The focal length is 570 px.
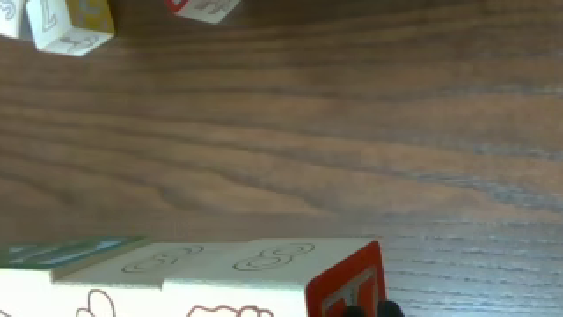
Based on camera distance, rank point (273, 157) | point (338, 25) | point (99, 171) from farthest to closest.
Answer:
point (99, 171) > point (273, 157) > point (338, 25)

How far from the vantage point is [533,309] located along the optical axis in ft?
0.718

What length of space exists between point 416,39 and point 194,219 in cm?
15.0

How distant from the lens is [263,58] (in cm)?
28.3

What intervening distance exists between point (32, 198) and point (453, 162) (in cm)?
27.1

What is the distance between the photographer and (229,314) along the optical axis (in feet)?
0.328

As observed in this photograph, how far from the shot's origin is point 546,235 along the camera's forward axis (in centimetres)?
21.5

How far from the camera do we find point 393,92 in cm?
24.7

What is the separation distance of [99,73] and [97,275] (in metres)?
0.242

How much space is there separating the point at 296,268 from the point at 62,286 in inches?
2.06

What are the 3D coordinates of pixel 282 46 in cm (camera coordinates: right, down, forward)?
(0.1, -5.4, 27.7)

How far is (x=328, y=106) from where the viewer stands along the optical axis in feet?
0.870

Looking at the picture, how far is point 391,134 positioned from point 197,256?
0.145 metres

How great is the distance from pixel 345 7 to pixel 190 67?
0.308 feet

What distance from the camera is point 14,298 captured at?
13.3 centimetres

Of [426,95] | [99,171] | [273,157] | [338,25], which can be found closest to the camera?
[426,95]

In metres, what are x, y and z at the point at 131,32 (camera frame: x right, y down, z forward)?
(-0.083, -0.071, 0.330)

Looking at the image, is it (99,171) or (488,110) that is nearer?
(488,110)

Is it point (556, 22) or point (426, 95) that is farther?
point (426, 95)

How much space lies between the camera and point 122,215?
34.0 centimetres

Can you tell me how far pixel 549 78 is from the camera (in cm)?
21.1

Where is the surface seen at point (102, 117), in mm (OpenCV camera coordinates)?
(-101, -24, 345)

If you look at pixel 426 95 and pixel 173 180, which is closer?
pixel 426 95
